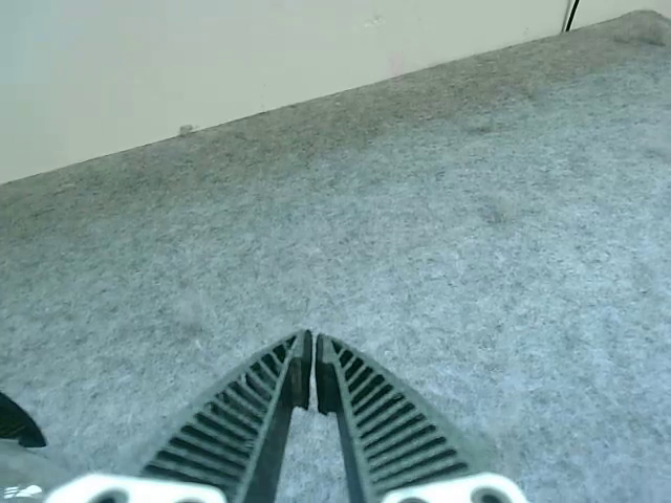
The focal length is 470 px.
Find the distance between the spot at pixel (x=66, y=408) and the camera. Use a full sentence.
The camera sees the spot at pixel (x=66, y=408) at a depth of 22.7 centimetres.
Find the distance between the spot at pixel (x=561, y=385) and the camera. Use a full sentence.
The camera sees the spot at pixel (x=561, y=385) at a depth of 20.3 centimetres.
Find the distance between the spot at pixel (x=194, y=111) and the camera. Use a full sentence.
The camera sees the spot at pixel (x=194, y=111) at a depth of 40.9 centimetres.
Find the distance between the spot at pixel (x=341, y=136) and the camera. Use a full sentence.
The camera sees the spot at pixel (x=341, y=136) at a depth of 38.0 centimetres.
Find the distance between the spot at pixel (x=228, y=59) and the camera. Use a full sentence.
The camera sees the spot at pixel (x=228, y=59) at a depth of 39.1 centimetres.
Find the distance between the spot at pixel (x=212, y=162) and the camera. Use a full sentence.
The camera sees the spot at pixel (x=212, y=162) at a depth of 37.5 centimetres.
